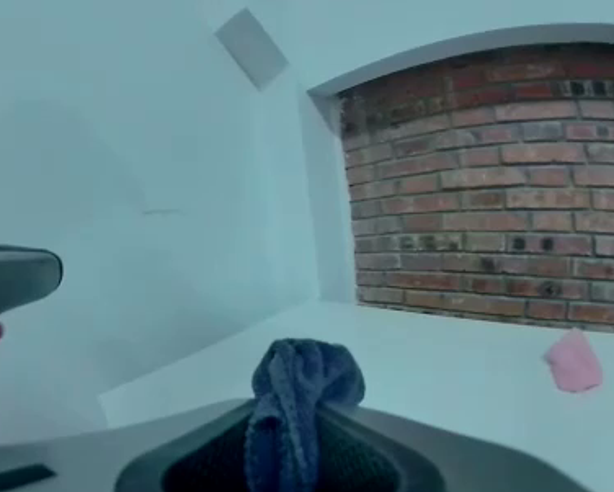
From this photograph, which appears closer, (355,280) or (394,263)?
(394,263)

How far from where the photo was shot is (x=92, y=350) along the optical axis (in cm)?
35.4

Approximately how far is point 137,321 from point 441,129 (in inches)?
36.74

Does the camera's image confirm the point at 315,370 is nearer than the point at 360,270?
Yes

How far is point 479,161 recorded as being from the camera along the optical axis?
616 millimetres

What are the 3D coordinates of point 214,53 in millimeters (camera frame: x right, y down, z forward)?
(-266, -598, 636)

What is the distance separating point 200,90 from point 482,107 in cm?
77.6

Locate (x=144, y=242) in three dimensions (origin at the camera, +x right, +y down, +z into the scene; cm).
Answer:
(-35.1, -1.5, 47.2)

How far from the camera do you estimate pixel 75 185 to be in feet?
1.19

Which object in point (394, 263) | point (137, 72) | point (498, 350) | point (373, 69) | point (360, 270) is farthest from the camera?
point (360, 270)

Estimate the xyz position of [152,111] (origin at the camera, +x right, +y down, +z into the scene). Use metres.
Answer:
(-0.357, -0.330, 0.495)

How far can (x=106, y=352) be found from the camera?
377 mm

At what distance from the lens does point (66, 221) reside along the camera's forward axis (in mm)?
346

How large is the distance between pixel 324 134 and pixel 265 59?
11.86 inches

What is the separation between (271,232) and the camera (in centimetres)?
78.8

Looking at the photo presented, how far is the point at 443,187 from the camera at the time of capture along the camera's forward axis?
68.4 cm

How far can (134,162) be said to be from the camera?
18.21 inches

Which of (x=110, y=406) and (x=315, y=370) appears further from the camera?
(x=110, y=406)

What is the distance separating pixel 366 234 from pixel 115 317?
2.504ft

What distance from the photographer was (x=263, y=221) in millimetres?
763

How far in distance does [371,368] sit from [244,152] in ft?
2.17

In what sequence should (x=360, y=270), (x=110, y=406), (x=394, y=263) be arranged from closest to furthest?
(x=110, y=406), (x=394, y=263), (x=360, y=270)

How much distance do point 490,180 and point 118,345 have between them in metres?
1.00
